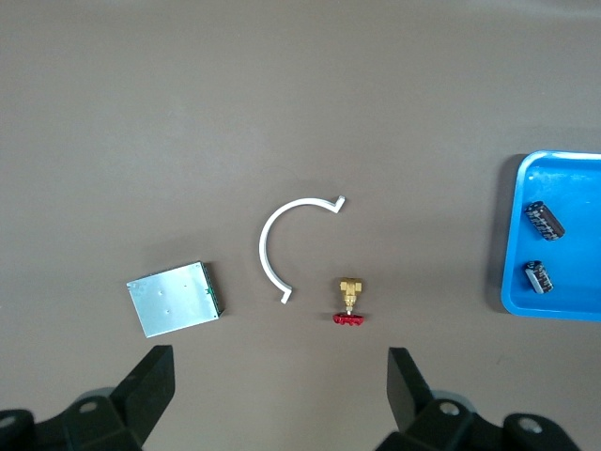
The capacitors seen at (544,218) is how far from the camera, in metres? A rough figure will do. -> 0.56 metres
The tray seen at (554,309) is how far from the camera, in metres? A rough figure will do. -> 0.58 metres
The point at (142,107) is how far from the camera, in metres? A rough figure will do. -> 0.59 metres
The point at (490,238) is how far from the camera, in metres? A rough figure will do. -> 0.60 metres
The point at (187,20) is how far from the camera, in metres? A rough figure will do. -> 0.58 metres
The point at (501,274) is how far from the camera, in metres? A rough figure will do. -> 0.61 metres
